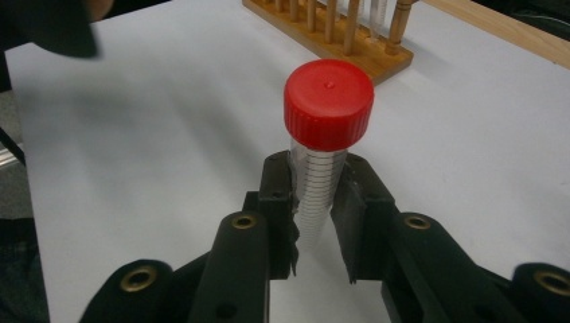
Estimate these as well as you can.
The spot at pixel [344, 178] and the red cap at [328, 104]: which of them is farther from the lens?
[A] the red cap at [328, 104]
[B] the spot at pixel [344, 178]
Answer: [B] the spot at pixel [344, 178]
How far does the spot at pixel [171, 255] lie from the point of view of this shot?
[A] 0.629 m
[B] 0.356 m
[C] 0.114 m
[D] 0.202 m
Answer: [D] 0.202 m
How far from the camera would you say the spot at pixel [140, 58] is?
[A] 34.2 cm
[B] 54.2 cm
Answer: [A] 34.2 cm
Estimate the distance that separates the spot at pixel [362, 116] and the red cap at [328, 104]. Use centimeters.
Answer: 0.8 cm
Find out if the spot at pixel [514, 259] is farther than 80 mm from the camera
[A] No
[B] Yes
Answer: [B] Yes
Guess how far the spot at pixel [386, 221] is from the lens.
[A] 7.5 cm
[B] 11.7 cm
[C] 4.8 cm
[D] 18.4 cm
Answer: [A] 7.5 cm
